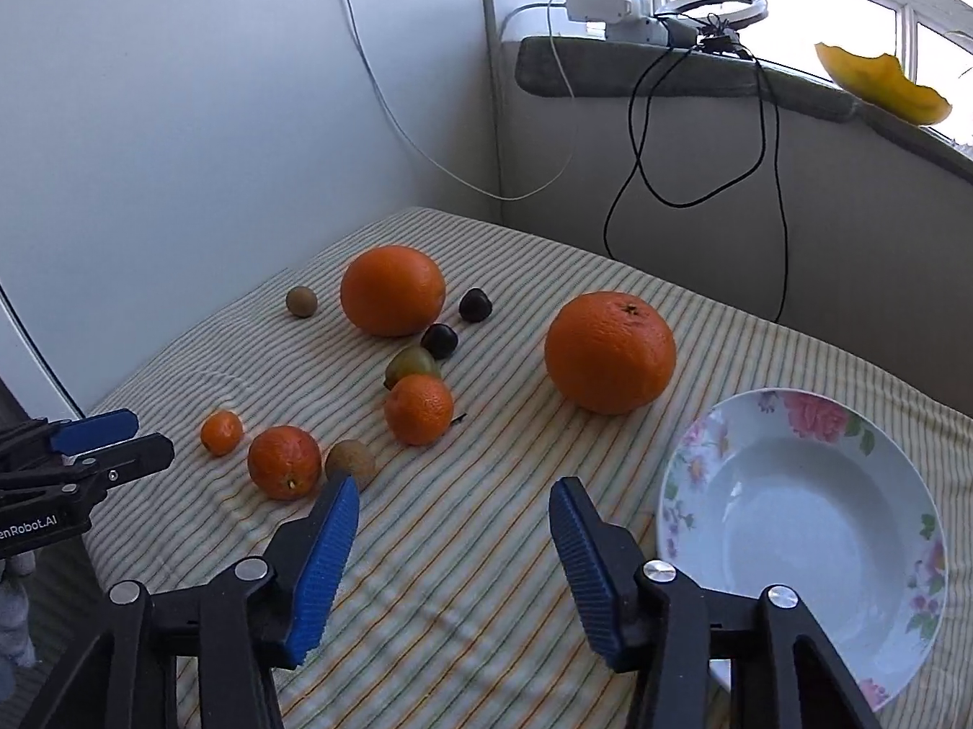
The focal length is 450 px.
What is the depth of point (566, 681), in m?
0.14
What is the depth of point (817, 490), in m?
0.17
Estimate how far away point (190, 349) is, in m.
0.34
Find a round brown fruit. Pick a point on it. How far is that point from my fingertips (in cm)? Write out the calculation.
Where the fingertips would meet: pixel (452, 495), depth ~ 12.9 cm
Round brown fruit: pixel (352, 458), depth ~ 21.4 cm
Forward = object depth - fingertip depth = 21.4 - 12.9 = 8.5 cm
Right of the fingertips ~ -4.8 cm
Down from the fingertips ~ 0.6 cm
Total distance = sqrt(forward**2 + right**2 + down**2) = sqrt(8.5**2 + (-4.8)**2 + 0.6**2) = 9.8 cm
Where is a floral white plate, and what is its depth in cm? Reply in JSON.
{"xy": [780, 488], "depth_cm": 17.9}
